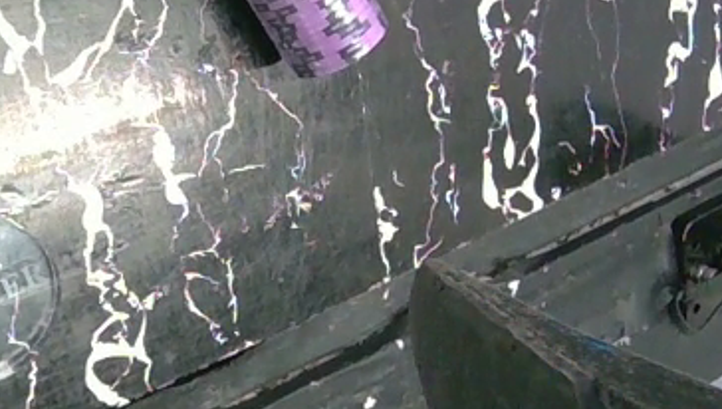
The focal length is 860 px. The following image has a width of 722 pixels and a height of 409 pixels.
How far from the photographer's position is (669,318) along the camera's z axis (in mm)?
551

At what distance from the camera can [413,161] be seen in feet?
1.280

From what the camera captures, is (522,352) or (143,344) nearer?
(522,352)

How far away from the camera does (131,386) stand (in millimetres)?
319

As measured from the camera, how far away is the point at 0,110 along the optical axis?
265mm

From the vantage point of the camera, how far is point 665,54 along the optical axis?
19.41 inches

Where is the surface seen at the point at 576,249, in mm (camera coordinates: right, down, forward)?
(108, 23, 483)

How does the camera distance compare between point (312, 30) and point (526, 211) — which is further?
point (526, 211)

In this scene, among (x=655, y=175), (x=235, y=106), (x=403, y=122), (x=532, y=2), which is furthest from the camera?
(x=655, y=175)

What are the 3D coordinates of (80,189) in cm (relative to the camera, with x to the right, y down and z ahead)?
(-9.8, -0.5, 28.9)

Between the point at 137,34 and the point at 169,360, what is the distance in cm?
12.5

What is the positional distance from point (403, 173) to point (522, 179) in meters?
0.078

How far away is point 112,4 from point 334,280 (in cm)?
15.4

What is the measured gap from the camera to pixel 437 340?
14.1 centimetres

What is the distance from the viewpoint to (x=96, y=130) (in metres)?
0.289

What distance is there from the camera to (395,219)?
0.390m

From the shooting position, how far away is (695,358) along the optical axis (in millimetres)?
573

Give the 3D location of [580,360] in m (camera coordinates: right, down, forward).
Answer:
(0.024, 0.017, 0.104)

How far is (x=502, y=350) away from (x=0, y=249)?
20.8cm

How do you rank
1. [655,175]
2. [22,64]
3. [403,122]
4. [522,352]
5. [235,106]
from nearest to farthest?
1. [522,352]
2. [22,64]
3. [235,106]
4. [403,122]
5. [655,175]

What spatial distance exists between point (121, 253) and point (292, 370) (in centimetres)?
10.8

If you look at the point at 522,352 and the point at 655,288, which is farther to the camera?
the point at 655,288

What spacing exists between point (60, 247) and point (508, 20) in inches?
9.11
